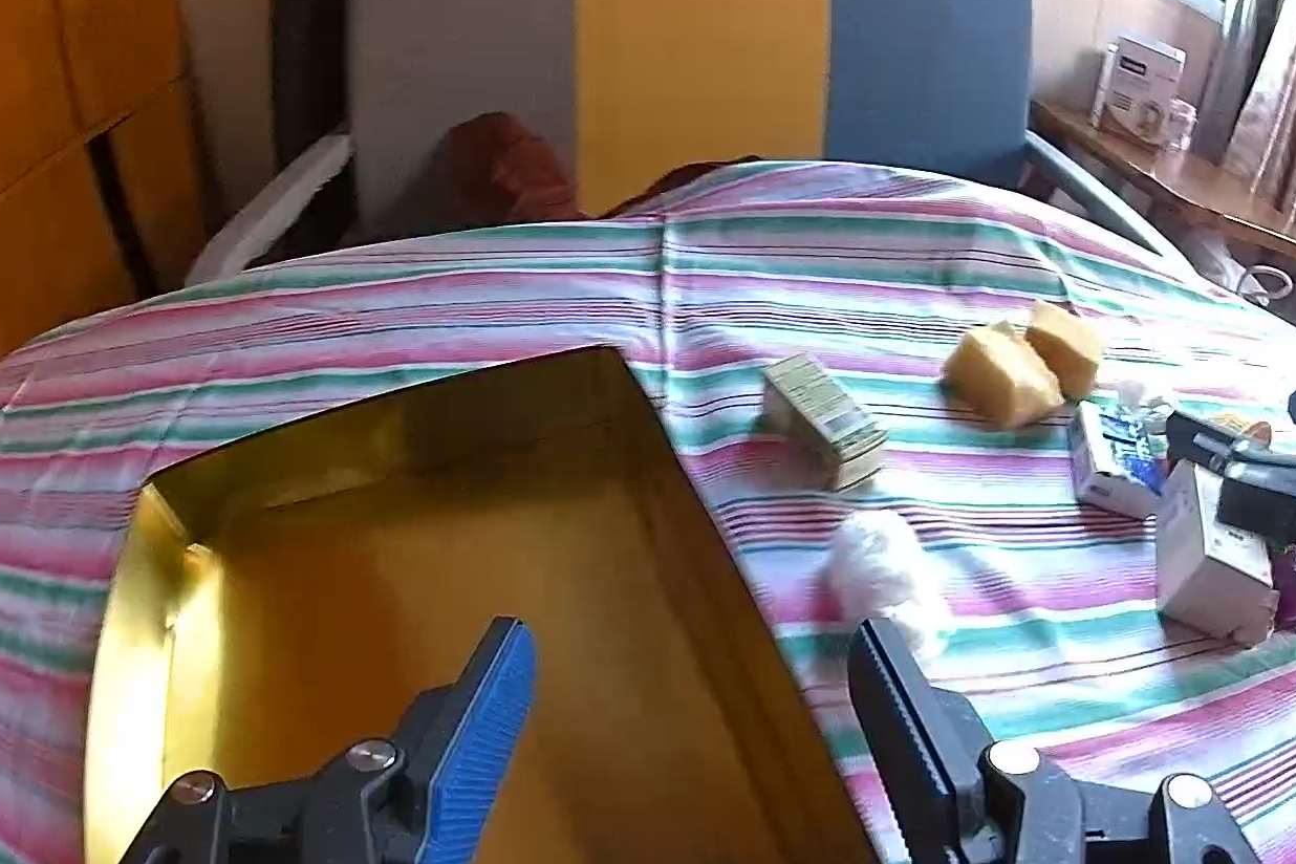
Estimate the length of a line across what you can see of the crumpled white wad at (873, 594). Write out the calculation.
True size ≈ 4.4 cm
Edge pixels: (838, 614), (931, 562)
Size in the image = √((931 - 838)² + (614 - 562)²) = 107 px
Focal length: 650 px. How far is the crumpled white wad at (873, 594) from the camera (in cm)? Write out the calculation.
Depth = focal length · true size / size in the image = 650 · 4.4 / 107 = 26.7 cm
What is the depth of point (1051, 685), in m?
0.245
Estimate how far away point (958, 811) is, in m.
0.066
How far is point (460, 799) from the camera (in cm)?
7.5
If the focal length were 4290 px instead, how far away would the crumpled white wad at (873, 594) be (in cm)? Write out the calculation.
Depth = focal length · true size / size in the image = 4290 · 4.4 / 107 = 176.4 cm
